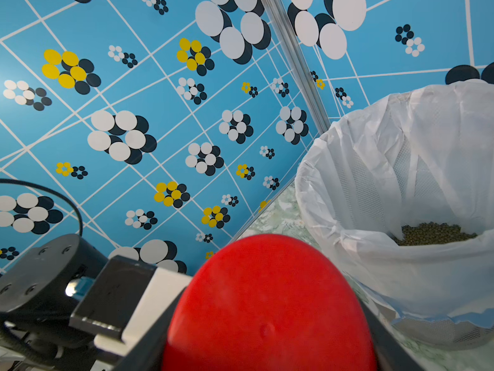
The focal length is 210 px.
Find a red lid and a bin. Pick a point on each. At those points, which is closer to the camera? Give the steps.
Red lid: pixel (269, 304), depth ≈ 6.8 cm
Bin: pixel (372, 175), depth ≈ 35.9 cm
Compare the depths: 6.8 < 35.9
Answer: red lid
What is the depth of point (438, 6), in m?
0.378
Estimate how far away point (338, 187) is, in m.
0.337
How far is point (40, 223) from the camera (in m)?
0.506
